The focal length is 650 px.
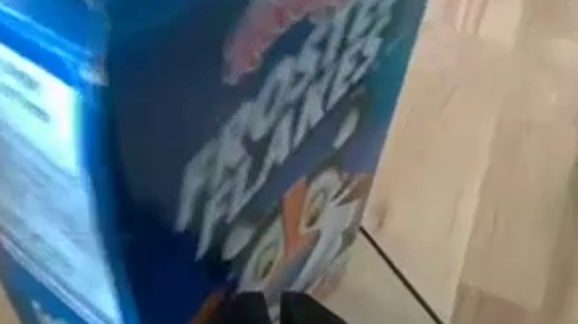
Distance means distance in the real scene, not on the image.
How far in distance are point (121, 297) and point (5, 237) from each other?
0.026 metres

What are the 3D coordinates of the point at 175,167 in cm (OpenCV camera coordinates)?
(-1.3, 0.1, 7.0)

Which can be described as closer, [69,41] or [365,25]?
[69,41]

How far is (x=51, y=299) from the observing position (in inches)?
3.81

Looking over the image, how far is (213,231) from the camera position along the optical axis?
0.087 meters

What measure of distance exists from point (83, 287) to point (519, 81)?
0.270m

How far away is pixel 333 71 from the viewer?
9.7cm

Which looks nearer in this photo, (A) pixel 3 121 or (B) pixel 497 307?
(A) pixel 3 121

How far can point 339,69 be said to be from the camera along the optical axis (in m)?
0.099

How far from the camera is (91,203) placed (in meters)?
0.065

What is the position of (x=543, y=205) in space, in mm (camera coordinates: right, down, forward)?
(100, 18, 268)

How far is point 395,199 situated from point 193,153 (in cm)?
19.5

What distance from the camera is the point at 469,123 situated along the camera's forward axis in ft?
0.955

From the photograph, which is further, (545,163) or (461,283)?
(545,163)

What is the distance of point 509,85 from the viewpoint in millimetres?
310

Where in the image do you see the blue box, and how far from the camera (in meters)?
(175, 107), 0.065 meters

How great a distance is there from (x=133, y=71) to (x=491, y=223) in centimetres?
22.4

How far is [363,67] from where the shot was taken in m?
0.108
